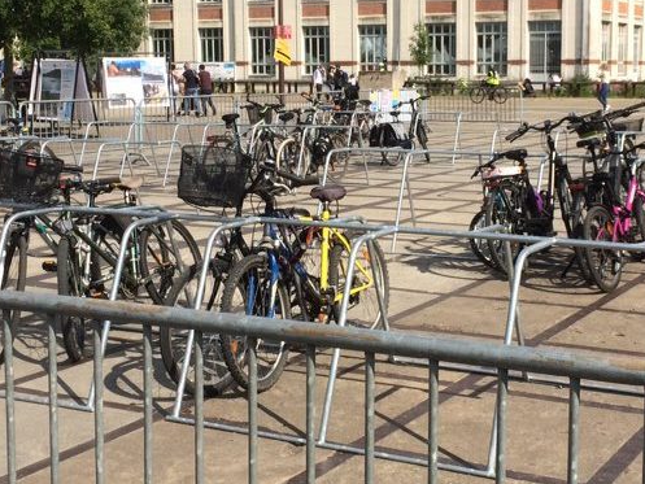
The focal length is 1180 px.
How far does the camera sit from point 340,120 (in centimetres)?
2001

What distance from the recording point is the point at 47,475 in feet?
17.0

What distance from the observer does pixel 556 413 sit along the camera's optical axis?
5.78 m

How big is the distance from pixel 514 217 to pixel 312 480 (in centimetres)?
680

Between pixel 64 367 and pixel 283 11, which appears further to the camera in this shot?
pixel 283 11

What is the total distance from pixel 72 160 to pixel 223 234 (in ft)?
42.9

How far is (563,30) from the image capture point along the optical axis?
5180 cm

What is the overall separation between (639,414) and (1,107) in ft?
69.6

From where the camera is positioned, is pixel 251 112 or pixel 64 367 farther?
pixel 251 112

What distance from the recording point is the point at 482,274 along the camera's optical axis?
31.1 feet

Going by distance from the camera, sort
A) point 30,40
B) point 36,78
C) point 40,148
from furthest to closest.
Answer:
1. point 30,40
2. point 36,78
3. point 40,148

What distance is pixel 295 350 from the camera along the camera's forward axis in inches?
268

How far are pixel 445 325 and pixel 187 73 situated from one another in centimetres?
3251

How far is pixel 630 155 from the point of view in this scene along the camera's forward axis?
10.4 m

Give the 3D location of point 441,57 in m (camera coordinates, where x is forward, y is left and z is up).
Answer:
(55.14, -5.62, 8.68)

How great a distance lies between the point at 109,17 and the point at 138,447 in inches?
1153

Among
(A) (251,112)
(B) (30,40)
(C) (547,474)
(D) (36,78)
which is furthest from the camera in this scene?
(B) (30,40)

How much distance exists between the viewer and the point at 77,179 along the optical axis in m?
8.47

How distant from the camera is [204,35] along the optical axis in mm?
60831

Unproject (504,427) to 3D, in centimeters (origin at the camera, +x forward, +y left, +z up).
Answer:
(260, -40, -41)

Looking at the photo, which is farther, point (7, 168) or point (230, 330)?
point (7, 168)

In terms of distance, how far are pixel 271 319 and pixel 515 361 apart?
64 cm

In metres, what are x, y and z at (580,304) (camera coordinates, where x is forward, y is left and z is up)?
(8.28, -1.83, -0.44)
